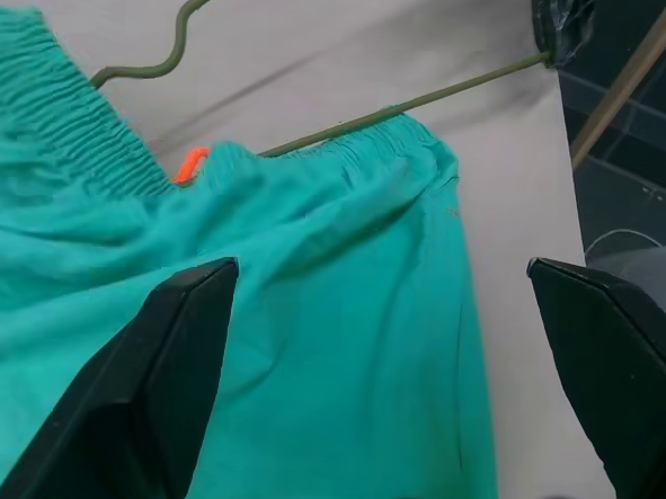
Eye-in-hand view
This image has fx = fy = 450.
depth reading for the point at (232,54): 26.5 cm
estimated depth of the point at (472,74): 27.2 cm
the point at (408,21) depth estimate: 30.3 cm
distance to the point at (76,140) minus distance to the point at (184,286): 9.3 cm
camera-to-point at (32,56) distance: 17.1 cm
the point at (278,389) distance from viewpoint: 15.3 cm
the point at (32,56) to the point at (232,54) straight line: 11.7 cm
